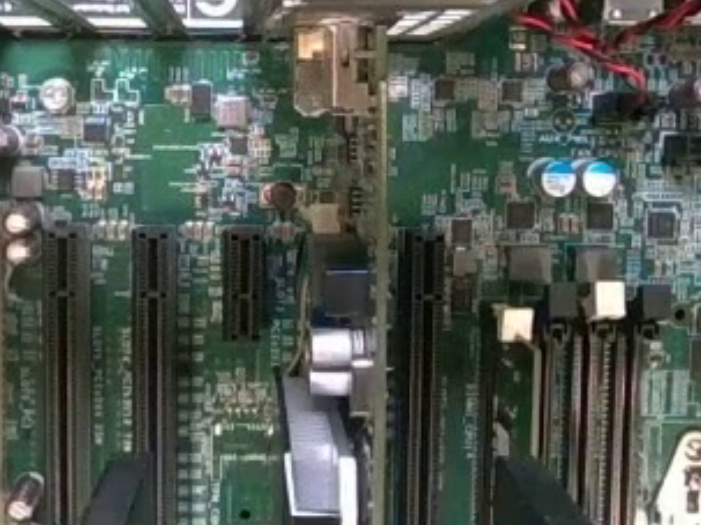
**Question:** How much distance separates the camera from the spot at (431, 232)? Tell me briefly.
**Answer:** The spot at (431, 232) sits 8.4 inches from the camera.

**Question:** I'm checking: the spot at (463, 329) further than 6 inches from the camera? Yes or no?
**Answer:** Yes.

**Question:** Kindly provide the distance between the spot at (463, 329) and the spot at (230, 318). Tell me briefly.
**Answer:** Taking depth into account, the spot at (463, 329) and the spot at (230, 318) are 2.2 inches apart.

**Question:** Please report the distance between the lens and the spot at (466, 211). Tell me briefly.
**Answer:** The range from the camera to the spot at (466, 211) is 8.5 inches.

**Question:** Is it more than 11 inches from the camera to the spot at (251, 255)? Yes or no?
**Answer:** No.

